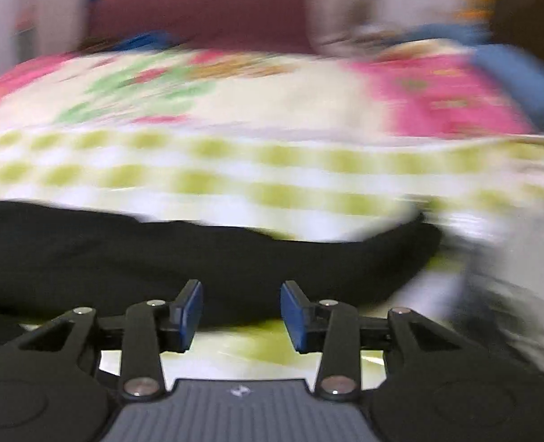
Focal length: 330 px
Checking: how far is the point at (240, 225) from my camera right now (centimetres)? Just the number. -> 38.9
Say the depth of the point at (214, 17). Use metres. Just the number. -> 1.760
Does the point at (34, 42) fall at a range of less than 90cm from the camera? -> no
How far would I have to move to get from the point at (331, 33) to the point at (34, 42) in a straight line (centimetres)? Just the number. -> 208.1
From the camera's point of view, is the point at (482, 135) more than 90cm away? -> no
